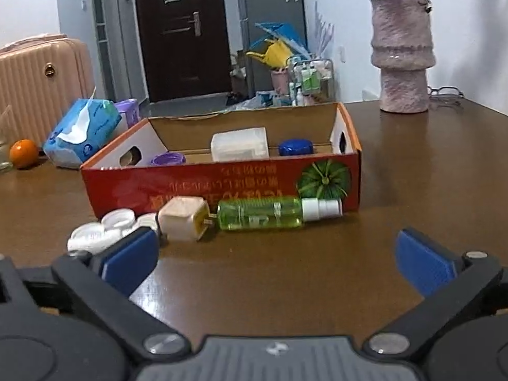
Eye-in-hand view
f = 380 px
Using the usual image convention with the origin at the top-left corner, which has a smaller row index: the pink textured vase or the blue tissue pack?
the pink textured vase
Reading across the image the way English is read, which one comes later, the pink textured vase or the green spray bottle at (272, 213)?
the pink textured vase
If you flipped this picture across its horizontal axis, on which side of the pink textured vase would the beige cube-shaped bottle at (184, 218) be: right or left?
left
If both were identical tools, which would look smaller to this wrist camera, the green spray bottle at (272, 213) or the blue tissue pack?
the blue tissue pack
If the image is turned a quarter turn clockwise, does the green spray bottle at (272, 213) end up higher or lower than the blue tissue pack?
lower
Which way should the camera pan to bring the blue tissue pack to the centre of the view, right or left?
left
